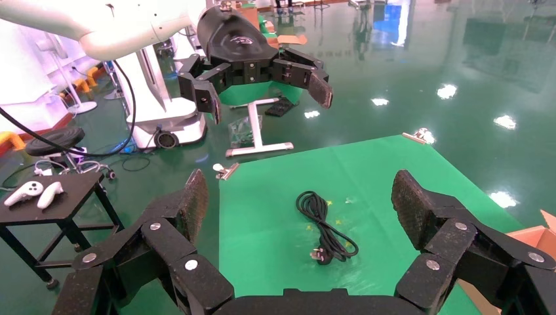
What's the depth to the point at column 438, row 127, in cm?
The camera is 91.0 cm from the point at column 438, row 127.
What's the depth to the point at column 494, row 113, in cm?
The camera is 97.0 cm from the point at column 494, row 113.
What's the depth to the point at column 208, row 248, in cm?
The camera is 56.1 cm from the point at column 208, row 248.
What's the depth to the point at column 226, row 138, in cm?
The camera is 93.8 cm from the point at column 226, row 138.
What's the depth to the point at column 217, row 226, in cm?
The camera is 60.8 cm from the point at column 217, row 226.
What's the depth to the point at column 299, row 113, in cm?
The camera is 103.8 cm from the point at column 299, row 113.
